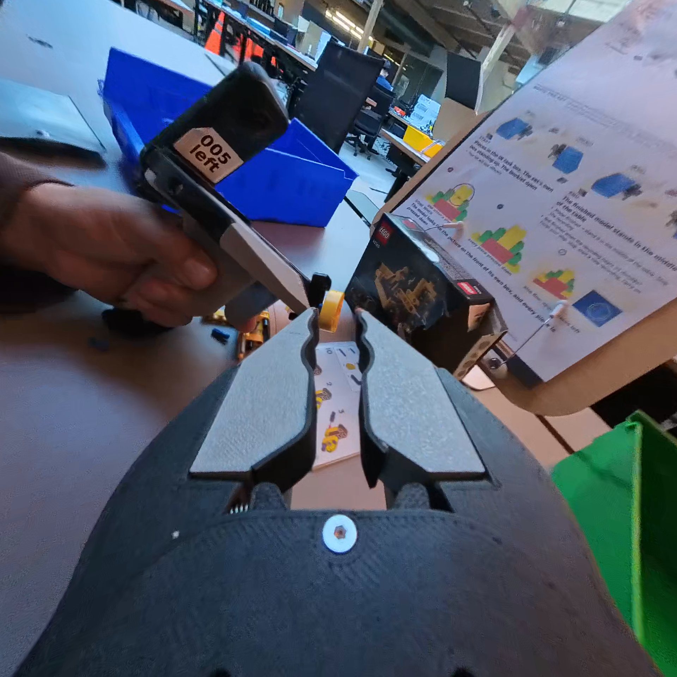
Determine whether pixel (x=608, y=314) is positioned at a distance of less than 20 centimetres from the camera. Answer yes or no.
No
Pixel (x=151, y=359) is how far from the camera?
I'd say 21.7 centimetres.
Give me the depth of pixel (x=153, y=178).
Estimated at 17.7 centimetres.
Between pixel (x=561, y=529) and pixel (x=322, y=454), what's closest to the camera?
Pixel (x=561, y=529) sits closer.
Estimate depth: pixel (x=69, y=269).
Around 18.7 centimetres.
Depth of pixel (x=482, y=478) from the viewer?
Roughly 6.3 centimetres.
